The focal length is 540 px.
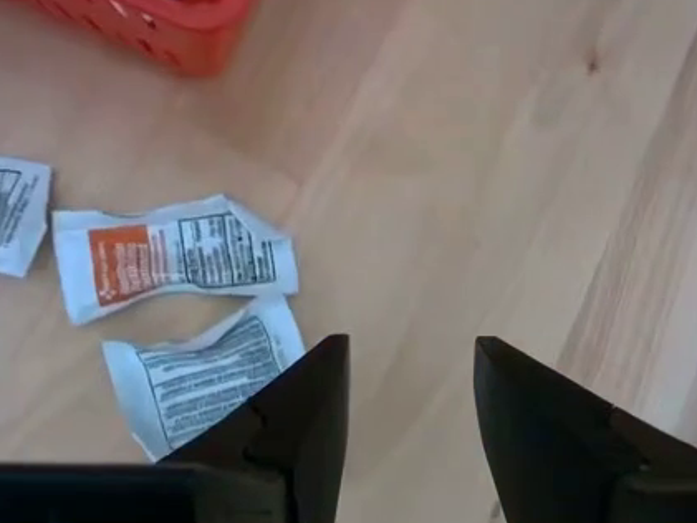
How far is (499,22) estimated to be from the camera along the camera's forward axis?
0.178m

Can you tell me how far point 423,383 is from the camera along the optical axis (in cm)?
15.6

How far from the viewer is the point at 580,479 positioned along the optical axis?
0.209 ft

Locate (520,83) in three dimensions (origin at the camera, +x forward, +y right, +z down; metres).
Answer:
(0.176, 0.057, -0.058)

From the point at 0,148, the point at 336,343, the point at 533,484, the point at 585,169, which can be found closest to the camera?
the point at 533,484

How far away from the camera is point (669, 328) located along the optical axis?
177mm

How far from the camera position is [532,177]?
0.566 ft

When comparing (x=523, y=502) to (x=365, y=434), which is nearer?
(x=523, y=502)

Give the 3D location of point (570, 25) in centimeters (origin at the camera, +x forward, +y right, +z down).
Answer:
(18.5, 7.6, -8.1)

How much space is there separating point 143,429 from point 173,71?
0.098m

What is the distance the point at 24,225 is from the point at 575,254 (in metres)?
0.160

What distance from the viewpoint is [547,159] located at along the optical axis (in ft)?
0.573

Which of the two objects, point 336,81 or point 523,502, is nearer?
point 523,502

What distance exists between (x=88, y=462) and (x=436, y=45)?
158mm

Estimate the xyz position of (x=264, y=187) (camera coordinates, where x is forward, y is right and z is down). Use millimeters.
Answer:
(153, -24, -21)

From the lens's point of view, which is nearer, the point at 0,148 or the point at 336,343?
the point at 336,343

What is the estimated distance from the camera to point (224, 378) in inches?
5.55

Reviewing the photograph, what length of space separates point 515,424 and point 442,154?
103 mm

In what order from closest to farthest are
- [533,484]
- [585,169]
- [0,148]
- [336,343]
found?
[533,484] < [336,343] < [0,148] < [585,169]

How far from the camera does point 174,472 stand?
1.39 inches

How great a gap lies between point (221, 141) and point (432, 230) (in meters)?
0.067

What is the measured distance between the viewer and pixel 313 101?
16.0cm
